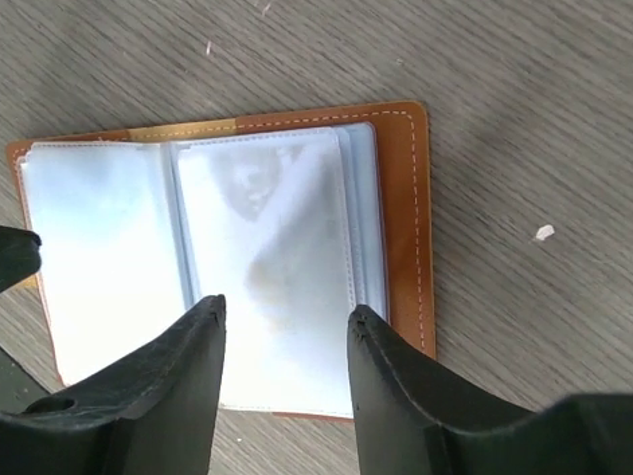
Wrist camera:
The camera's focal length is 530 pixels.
[request] point (266, 352) or point (399, 384) nearer to camera
[reply] point (399, 384)
[request] Figure out whether point (617, 260) or point (122, 6) is nearer the camera.
[reply] point (617, 260)
[request] Need the farther of point (214, 101) and point (553, 240) from the camera.
[reply] point (214, 101)
[request] Range to point (19, 242)? (Unit: millimetres) Roughly is fine. Leave out the unit.
[reply] 133
[request] Measure the straight-line distance from point (399, 384) to point (214, 101). (Unit: millimetres) Roughly is fine. Leave out the unit.
[reply] 116
[request] What's the spatial distance between point (266, 352) and point (122, 6)? (Unit: millimetres) Roughly is fine. Leave out the unit.
[reply] 124
[request] How far apart are point (617, 260) and point (19, 242) in real space, point to point? (Unit: millimetres) Roughly is fine. Leave out the unit.
[reply] 157
